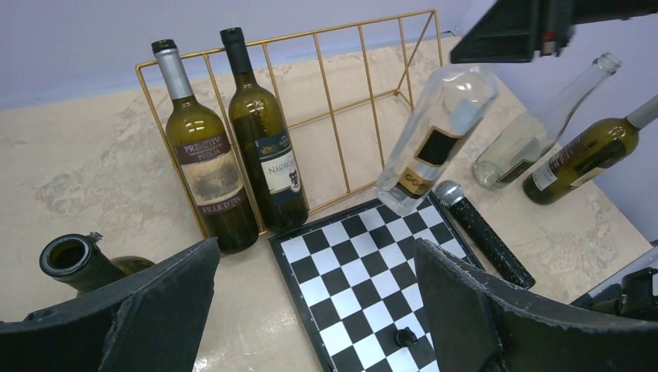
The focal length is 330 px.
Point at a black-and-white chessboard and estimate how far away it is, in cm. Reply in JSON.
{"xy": [346, 255], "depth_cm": 53.3}
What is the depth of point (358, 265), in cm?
52.8
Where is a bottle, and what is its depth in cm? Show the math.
Location: (528, 137)
Endpoints: (478, 182), (617, 58)
Apparent span = √((617 - 478)² + (182 - 58)²) = 186 px
Real span ≈ 30.1 cm
Distance from the camera = focal length × real span / apparent span = 330 × 30.1 / 186 = 53.4 cm
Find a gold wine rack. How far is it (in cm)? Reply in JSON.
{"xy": [204, 54], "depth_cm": 43.9}
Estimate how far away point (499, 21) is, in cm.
29.3
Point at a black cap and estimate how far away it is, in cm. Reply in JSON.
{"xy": [165, 44], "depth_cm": 39.4}
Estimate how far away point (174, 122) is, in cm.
41.3
